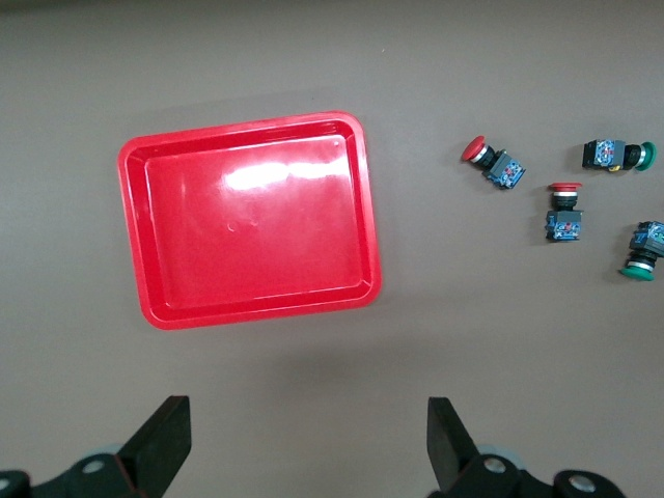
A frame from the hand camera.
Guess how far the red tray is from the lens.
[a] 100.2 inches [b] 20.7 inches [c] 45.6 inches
b
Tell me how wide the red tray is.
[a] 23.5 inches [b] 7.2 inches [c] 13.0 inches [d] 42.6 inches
c
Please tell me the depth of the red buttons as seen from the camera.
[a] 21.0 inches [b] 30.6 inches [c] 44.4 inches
a
